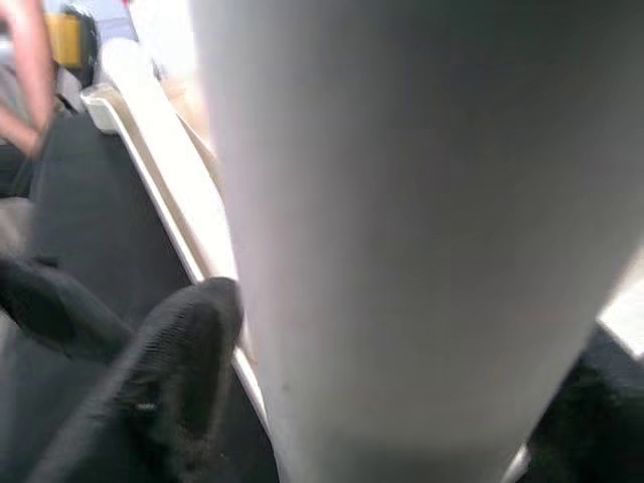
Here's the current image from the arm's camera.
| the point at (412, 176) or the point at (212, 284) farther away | The point at (212, 284). |
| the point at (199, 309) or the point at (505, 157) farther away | The point at (199, 309). |
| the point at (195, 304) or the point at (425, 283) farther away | The point at (195, 304). |
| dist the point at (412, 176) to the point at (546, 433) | 48 millimetres. |
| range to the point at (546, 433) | 65 millimetres. |
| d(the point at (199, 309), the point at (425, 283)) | 41 millimetres. |
